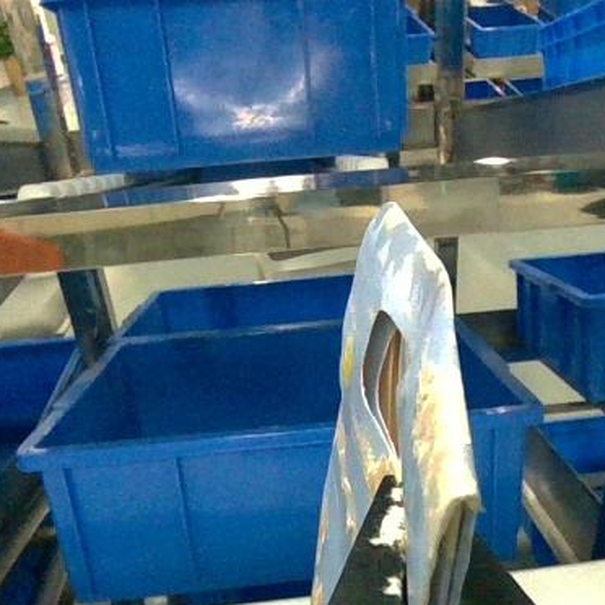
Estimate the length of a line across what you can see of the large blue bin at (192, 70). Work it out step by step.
Actual size ≈ 31.5 cm
Opposite edges: (72, 80), (406, 53)
Size in the image = sqrt((406 - 72)^2 + (80 - 53)^2) = 335 px
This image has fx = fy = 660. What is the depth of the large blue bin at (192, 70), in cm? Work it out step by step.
Distance = focal length * actual size / size in the image = 660 * 31.5 / 335 = 62.1 cm
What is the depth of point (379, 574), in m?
0.074
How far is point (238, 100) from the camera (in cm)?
63.1
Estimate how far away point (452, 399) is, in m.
0.078
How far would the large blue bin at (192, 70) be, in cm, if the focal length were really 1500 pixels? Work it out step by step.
Distance = focal length * actual size / size in the image = 1500 * 31.5 / 335 = 141.0 cm
